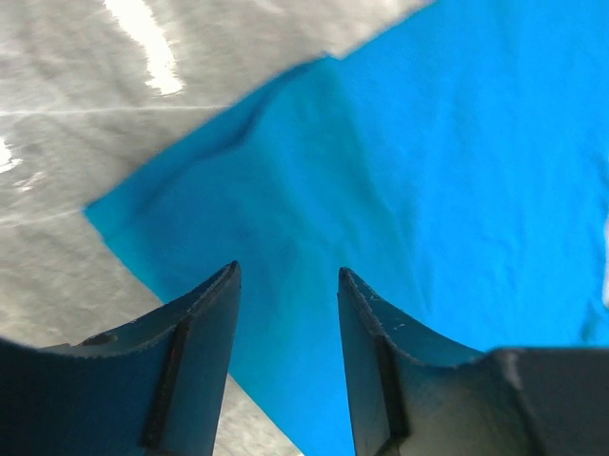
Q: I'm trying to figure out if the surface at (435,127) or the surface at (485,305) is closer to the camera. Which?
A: surface at (435,127)
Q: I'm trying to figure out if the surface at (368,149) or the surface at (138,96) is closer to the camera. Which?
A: surface at (138,96)
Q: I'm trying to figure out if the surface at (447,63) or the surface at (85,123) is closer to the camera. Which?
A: surface at (85,123)
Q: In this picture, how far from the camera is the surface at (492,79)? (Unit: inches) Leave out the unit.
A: 8.2
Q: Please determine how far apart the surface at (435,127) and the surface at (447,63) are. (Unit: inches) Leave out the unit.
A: 1.3
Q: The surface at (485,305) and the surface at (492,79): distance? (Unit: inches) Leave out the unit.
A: 6.7
